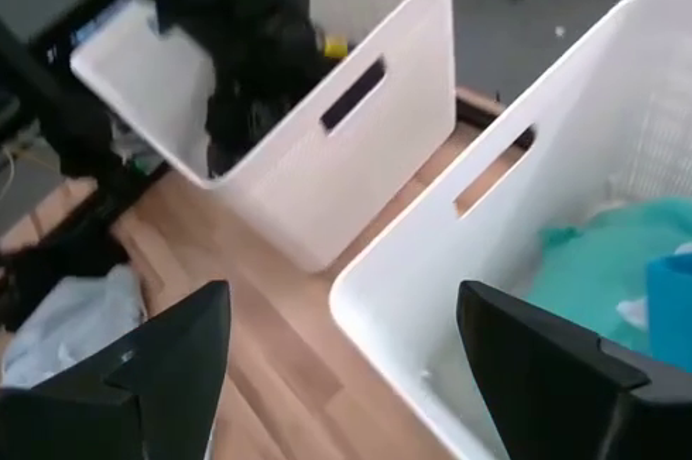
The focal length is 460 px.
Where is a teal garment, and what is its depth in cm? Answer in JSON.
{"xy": [599, 254], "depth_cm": 32.8}
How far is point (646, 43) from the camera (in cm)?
30.5
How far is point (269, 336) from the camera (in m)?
0.519
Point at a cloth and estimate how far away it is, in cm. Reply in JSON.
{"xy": [91, 311], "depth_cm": 55.9}
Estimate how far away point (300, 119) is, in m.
0.359
